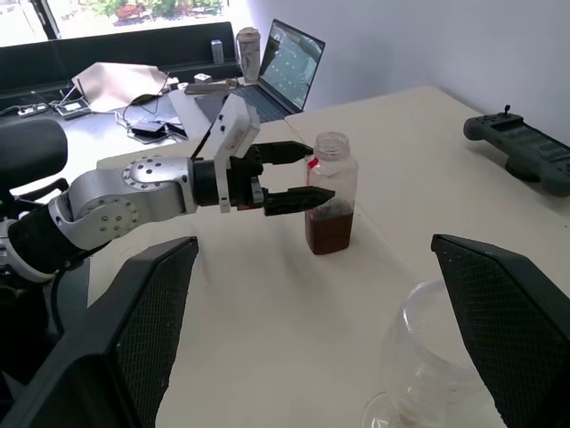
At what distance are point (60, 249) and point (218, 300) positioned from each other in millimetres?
173

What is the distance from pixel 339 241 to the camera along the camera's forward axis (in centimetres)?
46.1

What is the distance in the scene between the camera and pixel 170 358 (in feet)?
0.258

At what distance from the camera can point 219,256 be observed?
464mm

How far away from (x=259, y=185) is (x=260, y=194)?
1.1cm

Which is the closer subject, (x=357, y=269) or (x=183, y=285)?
(x=183, y=285)

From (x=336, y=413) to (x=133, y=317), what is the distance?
12.15 inches

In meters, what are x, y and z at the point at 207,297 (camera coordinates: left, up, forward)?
(0.086, -0.098, 0.411)

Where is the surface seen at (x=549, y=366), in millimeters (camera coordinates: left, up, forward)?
(-47, -27, 61)

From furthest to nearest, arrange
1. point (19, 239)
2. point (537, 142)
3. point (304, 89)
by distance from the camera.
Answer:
point (304, 89)
point (537, 142)
point (19, 239)

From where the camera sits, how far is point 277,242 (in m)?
0.483

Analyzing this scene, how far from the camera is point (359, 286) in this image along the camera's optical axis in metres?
0.423

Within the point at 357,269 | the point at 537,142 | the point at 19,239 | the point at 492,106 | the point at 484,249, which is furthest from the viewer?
the point at 492,106

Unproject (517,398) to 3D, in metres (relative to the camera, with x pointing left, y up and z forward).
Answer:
(-0.046, -0.036, 0.068)

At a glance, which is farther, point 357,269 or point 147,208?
point 357,269

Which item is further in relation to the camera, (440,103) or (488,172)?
(440,103)

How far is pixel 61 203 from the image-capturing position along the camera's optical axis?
0.339 meters

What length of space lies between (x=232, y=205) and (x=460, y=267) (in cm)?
31.0

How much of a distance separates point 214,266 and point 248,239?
6.4 centimetres

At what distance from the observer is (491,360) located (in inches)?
3.01

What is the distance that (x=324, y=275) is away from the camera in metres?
0.438

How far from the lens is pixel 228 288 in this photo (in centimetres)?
42.2

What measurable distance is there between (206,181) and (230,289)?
0.138 metres
